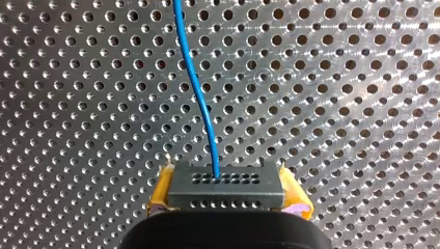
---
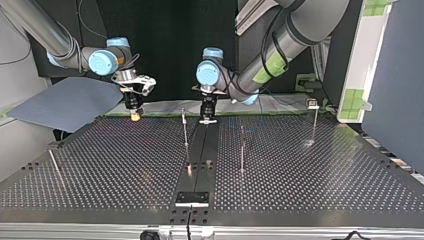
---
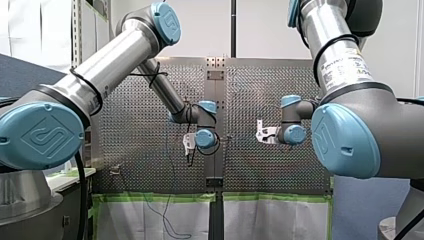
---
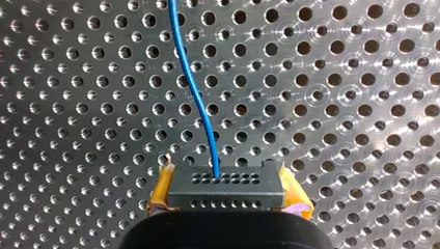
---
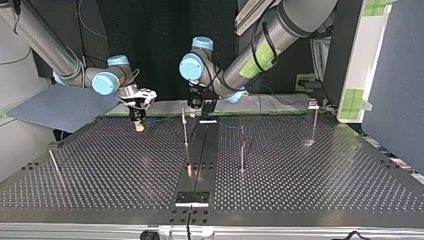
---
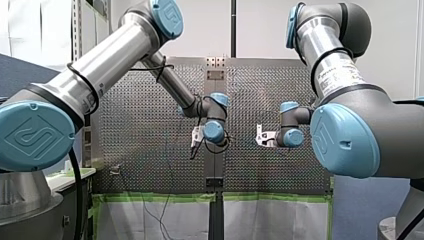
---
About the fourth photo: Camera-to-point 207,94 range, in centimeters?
Around 21.8 cm.

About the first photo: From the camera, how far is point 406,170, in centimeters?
Around 28.5 cm.

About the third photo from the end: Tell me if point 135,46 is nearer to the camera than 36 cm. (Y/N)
Y

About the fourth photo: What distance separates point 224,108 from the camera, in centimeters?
21.9 cm or so.

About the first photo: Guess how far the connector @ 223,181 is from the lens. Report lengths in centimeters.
The depth is 12.5 cm.

